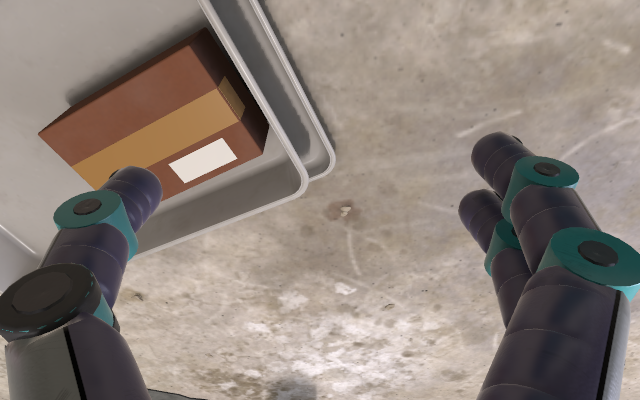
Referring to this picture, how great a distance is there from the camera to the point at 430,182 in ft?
1.521

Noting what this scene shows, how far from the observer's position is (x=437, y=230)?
508mm

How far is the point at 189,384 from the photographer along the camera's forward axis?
73.4cm

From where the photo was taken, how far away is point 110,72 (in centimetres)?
38.2

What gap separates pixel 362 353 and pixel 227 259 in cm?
30.0

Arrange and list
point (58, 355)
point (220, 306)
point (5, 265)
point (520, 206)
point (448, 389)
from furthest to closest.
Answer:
1. point (448, 389)
2. point (220, 306)
3. point (5, 265)
4. point (520, 206)
5. point (58, 355)

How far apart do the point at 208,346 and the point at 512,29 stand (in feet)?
2.031

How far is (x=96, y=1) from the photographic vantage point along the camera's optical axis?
1.131ft

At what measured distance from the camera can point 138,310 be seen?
606 millimetres

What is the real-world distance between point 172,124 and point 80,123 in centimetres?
8.0

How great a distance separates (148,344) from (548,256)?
0.711 metres

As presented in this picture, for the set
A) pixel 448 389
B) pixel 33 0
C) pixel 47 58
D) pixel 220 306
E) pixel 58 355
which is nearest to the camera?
pixel 58 355

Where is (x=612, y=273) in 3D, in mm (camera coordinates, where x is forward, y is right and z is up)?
(65, 48, -12)

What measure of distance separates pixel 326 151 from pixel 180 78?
0.170 m

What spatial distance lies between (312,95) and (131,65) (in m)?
0.176

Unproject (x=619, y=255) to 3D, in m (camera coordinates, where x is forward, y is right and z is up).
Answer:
(0.068, 0.052, -0.010)

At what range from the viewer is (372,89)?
15.62 inches

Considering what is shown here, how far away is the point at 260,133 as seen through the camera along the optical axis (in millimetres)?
377

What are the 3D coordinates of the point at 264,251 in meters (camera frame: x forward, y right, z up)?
(0.531, -0.075, -0.069)

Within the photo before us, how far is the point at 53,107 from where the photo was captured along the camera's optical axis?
1.323 feet

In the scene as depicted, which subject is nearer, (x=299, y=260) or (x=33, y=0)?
(x=33, y=0)

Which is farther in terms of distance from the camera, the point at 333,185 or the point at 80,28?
the point at 333,185
